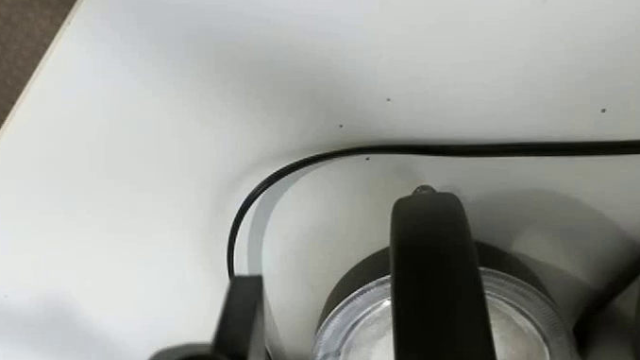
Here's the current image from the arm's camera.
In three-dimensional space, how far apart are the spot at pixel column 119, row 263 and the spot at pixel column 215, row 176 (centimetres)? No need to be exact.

Just about 9 cm.

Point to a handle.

column 439, row 320

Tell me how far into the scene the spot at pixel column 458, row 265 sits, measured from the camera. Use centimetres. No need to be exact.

Estimated at 27 cm.

